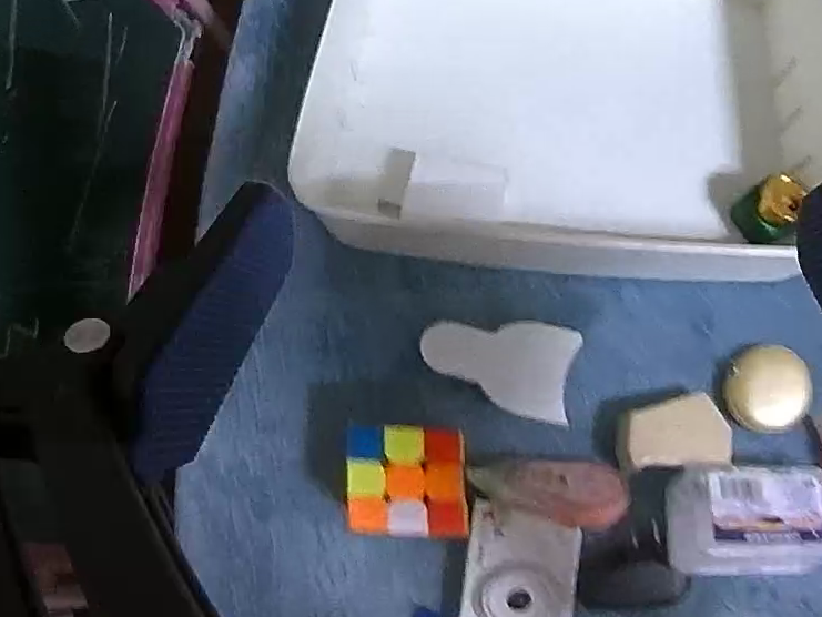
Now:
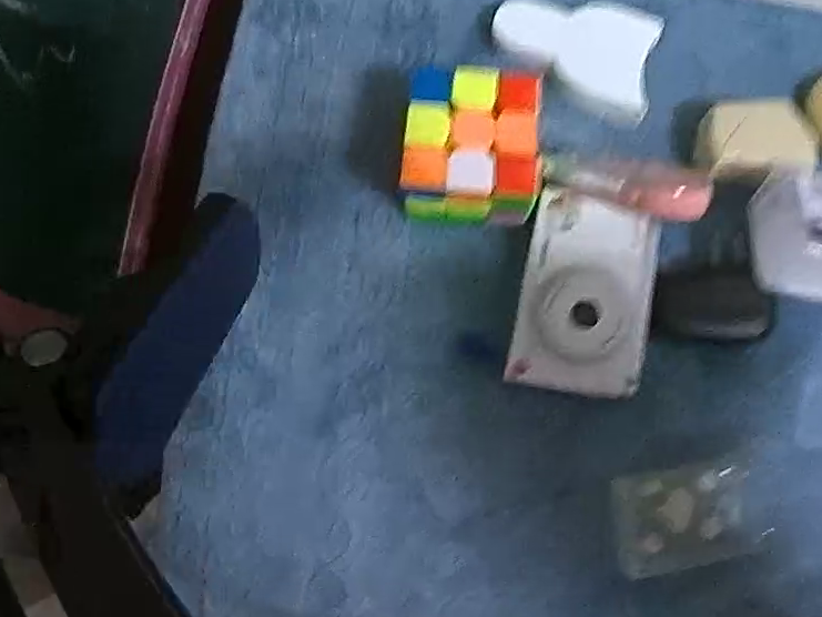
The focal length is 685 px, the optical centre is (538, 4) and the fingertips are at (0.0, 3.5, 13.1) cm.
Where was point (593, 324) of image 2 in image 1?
[526, 607]
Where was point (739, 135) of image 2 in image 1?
[654, 445]
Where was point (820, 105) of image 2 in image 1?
[735, 393]
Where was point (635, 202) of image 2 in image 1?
[556, 517]
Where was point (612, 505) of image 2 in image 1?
out of view
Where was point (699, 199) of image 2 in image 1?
[615, 510]
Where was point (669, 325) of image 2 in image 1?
[594, 600]
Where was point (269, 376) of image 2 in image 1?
out of view
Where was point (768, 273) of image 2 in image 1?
[681, 558]
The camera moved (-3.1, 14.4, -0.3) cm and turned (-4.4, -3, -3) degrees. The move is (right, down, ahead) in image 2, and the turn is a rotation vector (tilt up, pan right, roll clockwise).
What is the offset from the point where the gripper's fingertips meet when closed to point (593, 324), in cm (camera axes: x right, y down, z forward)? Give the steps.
In image 1: (526, 607)
Lens distortion: too large to triangulate
Depth by eye: about 26.6 cm
Right of the camera: about 2.3 cm
Down from the camera: about 13.5 cm
Offset = (right, down, depth) - fingertips = (2.3, 13.5, 26.6) - (0.0, 3.5, 13.1) = (2.3, 10.0, 13.5) cm
Between the fingers? no
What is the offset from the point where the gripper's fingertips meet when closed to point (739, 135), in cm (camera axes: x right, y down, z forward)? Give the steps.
In image 1: (654, 445)
Lens distortion: too large to triangulate
Depth by eye: about 31.8 cm
Right of the camera: about 9.7 cm
Down from the camera: about 6.4 cm
Offset = (right, down, depth) - fingertips = (9.7, 6.4, 31.8) - (0.0, 3.5, 13.1) = (9.7, 2.9, 18.7) cm
Between the fingers? no
